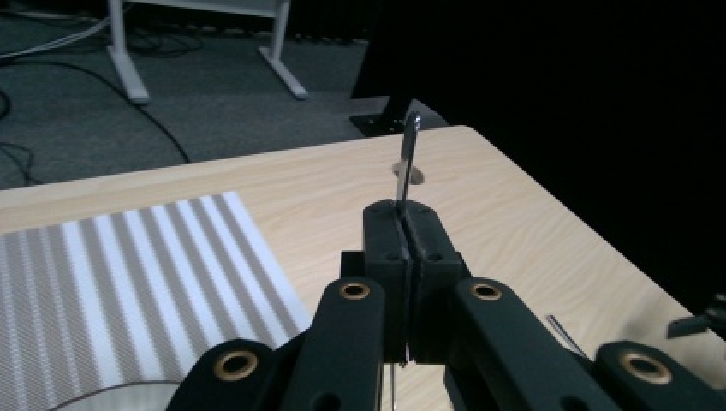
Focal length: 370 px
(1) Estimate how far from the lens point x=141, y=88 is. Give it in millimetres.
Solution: 1518 millimetres.
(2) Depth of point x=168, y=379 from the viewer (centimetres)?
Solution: 25.6 centimetres.
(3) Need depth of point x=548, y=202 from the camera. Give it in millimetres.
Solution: 610 millimetres.
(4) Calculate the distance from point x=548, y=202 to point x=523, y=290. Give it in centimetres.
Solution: 23.0 centimetres.
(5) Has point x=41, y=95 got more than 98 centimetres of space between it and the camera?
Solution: Yep.
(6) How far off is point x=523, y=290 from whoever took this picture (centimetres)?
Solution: 44.1 centimetres.
